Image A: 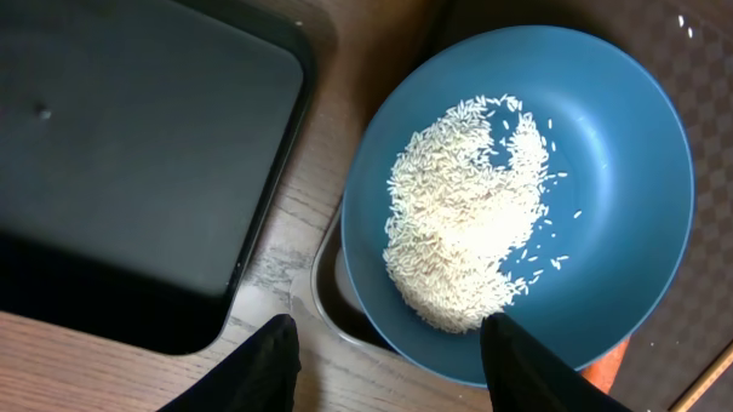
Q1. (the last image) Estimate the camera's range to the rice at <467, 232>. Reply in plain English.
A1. I'd estimate 9.9 inches.

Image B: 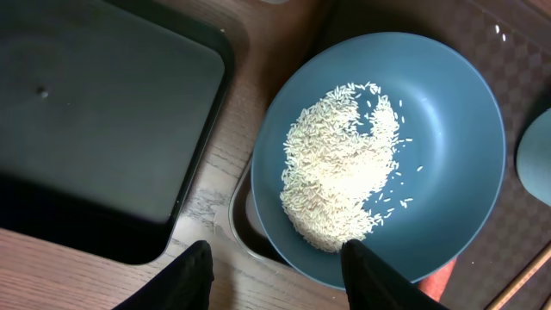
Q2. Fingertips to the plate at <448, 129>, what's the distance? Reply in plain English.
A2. Roughly 8.5 inches.

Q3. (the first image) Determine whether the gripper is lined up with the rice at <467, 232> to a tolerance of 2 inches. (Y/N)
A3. N.

